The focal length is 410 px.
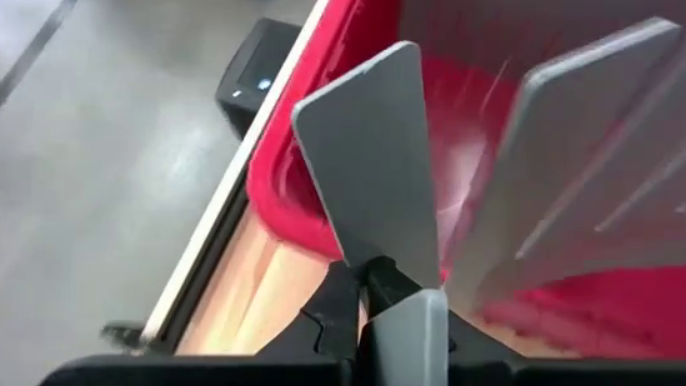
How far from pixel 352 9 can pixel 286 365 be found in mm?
242

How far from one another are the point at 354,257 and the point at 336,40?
0.554ft

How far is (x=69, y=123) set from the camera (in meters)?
1.383

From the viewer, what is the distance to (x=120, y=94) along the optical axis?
1.410m

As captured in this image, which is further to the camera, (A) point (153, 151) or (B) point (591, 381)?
(A) point (153, 151)

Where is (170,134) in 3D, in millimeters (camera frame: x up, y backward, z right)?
(201, -1369, -592)

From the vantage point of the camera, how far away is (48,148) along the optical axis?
1360mm

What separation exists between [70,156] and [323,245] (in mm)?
1488

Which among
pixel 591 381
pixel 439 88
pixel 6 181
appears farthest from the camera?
pixel 6 181

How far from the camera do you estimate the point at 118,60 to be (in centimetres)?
144.7

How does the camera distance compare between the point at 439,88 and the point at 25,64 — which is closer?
the point at 439,88

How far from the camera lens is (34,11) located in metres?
1.517

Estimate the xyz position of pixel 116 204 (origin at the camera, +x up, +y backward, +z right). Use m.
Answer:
(-0.037, -1.302, -0.749)

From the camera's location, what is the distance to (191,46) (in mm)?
1458

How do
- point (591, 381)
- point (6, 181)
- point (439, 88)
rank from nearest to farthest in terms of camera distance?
point (591, 381)
point (439, 88)
point (6, 181)

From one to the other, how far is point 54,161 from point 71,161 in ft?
0.208

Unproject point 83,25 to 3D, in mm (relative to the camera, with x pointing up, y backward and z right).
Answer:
(628, -1489, -976)

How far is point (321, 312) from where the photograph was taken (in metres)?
0.071

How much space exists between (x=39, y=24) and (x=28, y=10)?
0.274 feet

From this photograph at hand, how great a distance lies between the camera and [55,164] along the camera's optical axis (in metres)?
1.343

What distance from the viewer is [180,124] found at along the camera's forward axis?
1379mm

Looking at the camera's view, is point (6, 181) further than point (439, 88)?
Yes

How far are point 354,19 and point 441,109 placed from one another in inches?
5.04
